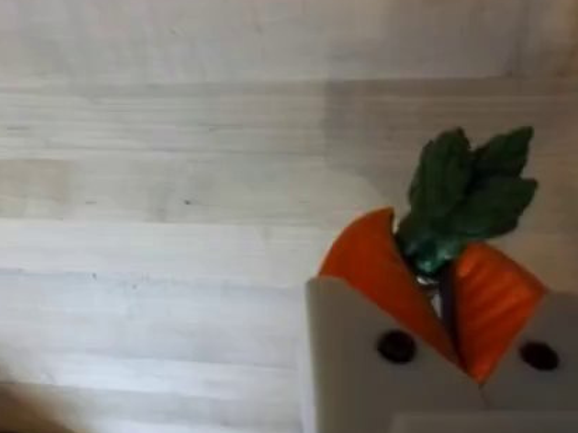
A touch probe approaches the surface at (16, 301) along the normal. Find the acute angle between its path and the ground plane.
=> About 90 degrees
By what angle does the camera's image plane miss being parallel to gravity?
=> About 57 degrees
